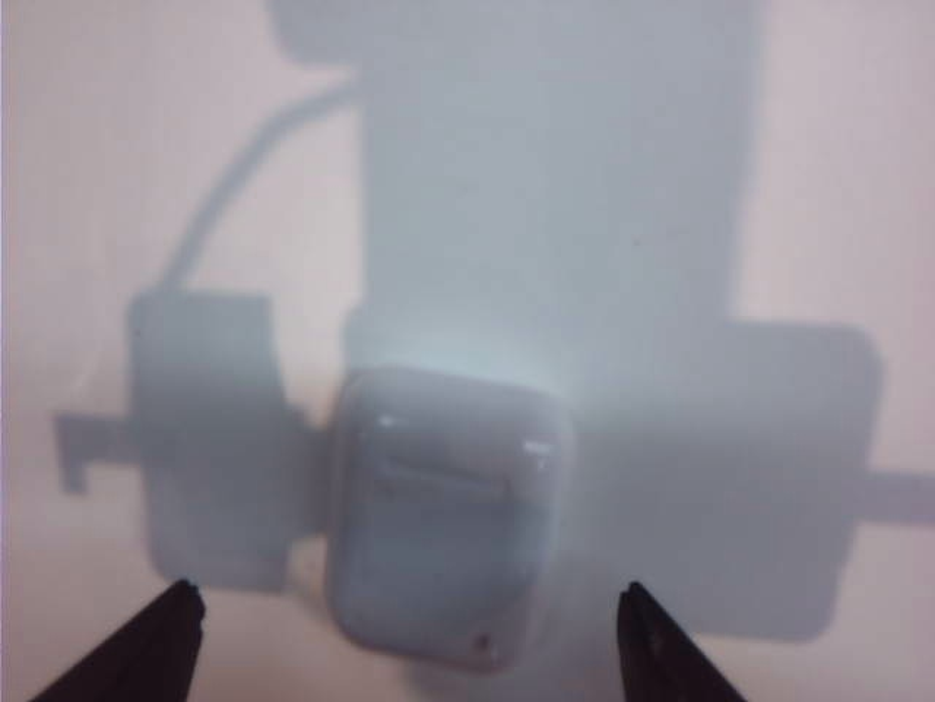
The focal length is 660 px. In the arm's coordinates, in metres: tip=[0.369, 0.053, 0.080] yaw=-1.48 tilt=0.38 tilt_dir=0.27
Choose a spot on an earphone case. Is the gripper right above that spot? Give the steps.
Earphone case: pixel (446, 512)
Spot straight below the gripper: (441, 523)
Offset right in the image ≈ 0.001 m
Offset up in the image ≈ 0.002 m
Image right, in the arm's axes = (cos(yaw), sin(yaw)) = (cos(-1.48), sin(-1.48)) = (0.091, -0.996)
Image up, in the arm's axes = (-sin(yaw), cos(yaw)) = (0.996, 0.091)
Move = offset right × image right + offset up × image up = 0.001 × (0.091, -0.996) + 0.002 × (0.996, 0.091) = (0.002, -0.001) m
Target = tip + move = (0.369, 0.053) + (0.002, -0.001) = (0.371, 0.052) m
Distance to move = √(0.002² + (-0.001)²) = 0.002 m
Lined up (within 0.02 m)? 0.002 < 0.02, so yes
